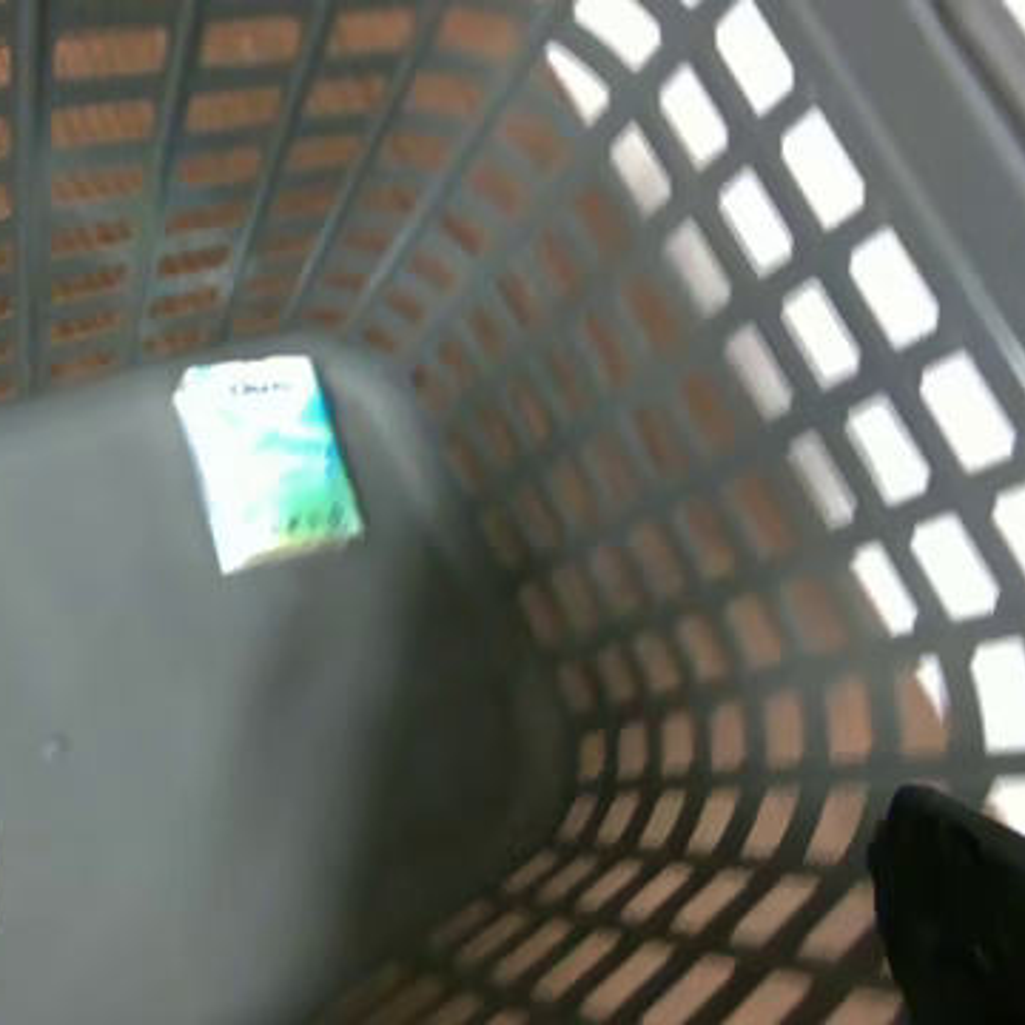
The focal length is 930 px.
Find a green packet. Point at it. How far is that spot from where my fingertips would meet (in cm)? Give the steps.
Where the fingertips would meet: at (412, 842), depth ≈ 9.5 cm
Green packet: at (280, 496), depth ≈ 33.9 cm
Ahead = object depth − fingertip depth = 33.9 − 9.5 = 24.4 cm
Right of the fingertips ≈ -5.1 cm
Down from the fingertips ≈ -4.0 cm
Straight-line distance = √(ahead² + right² + down²) = √(24.4² + (-5.1)² + (-4.0)²) = 25.2 cm
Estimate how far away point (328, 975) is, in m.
0.307
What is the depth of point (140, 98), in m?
0.222
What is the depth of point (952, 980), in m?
0.080
